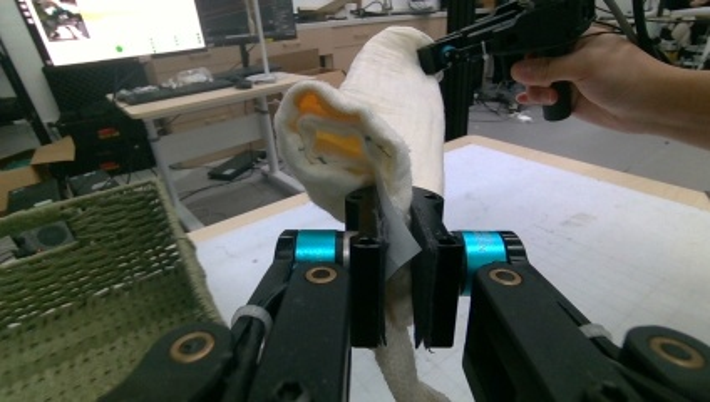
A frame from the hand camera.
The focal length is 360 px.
Q: What's the range from the camera to the point at (x=185, y=275)?
A: From the viewpoint of this photo, the point at (x=185, y=275) is 41.8 cm away.
Q: Estimate, in the real 3D scene, the distance from the point at (x=56, y=285) to the point at (x=102, y=67).
A: Going straight from the point at (x=56, y=285) to the point at (x=102, y=67) covers 273.9 cm.
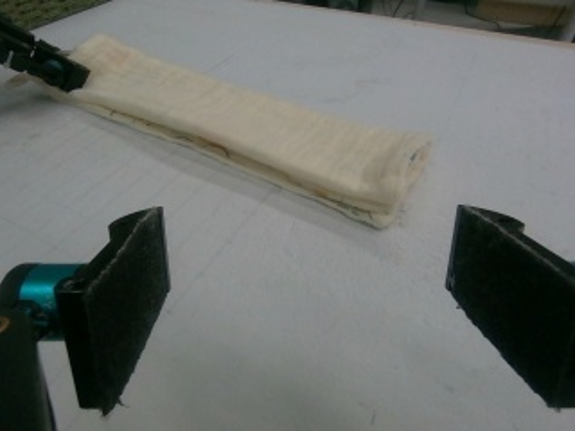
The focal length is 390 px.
Q: What's the range from the camera to the point at (x=26, y=63)?
A: From the viewpoint of this photo, the point at (x=26, y=63) is 27.9 cm away.
Q: Estimate, in the real 3D scene, the distance from the point at (x=414, y=383) to the point at (x=344, y=96).
A: Going straight from the point at (x=414, y=383) to the point at (x=344, y=96) covers 22.7 cm.
